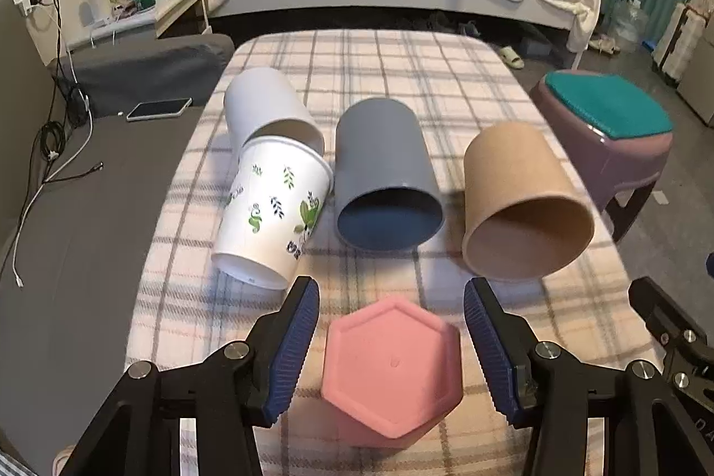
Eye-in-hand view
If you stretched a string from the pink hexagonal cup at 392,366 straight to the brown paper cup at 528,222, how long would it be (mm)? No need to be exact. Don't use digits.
one hundred eighty-six millimetres
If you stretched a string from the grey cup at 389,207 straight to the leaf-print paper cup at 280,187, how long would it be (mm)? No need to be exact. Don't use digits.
eighty-nine millimetres
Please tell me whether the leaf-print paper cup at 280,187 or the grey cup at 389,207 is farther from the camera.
the grey cup
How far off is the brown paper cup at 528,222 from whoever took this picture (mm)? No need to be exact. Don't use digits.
two hundred fifty-one millimetres
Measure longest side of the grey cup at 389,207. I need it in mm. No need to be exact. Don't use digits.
one hundred eleven millimetres
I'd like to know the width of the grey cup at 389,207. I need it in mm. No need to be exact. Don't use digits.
sixty-one millimetres
